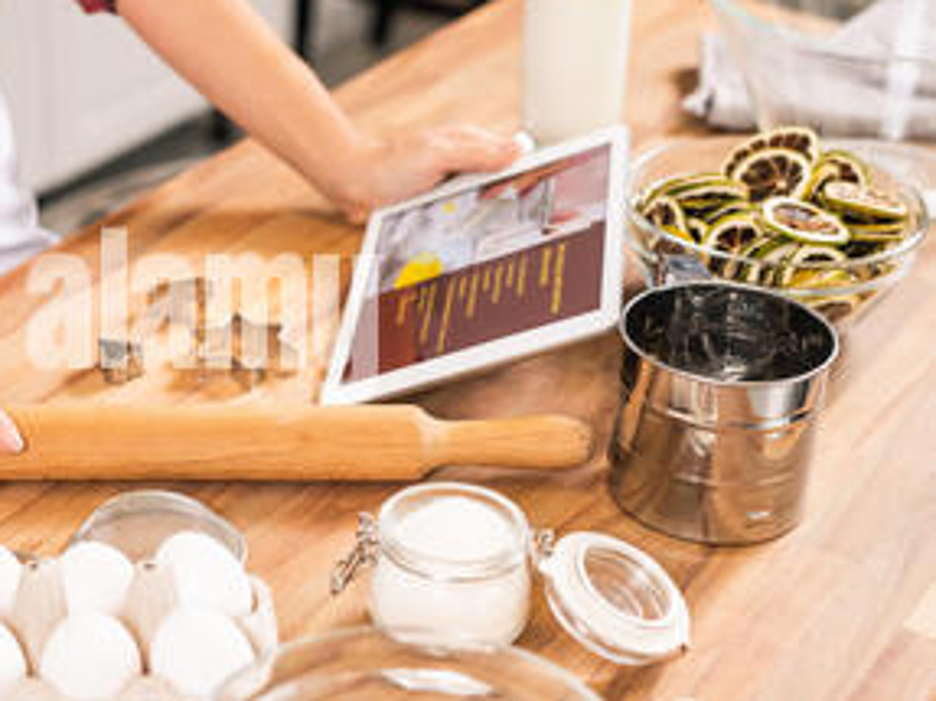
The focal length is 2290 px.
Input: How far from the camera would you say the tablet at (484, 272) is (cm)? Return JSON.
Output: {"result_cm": 108.6}
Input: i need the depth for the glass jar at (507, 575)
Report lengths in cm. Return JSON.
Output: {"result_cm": 87.4}
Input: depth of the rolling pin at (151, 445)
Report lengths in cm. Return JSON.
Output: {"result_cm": 99.2}
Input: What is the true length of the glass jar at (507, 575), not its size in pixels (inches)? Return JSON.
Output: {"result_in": 5.2}
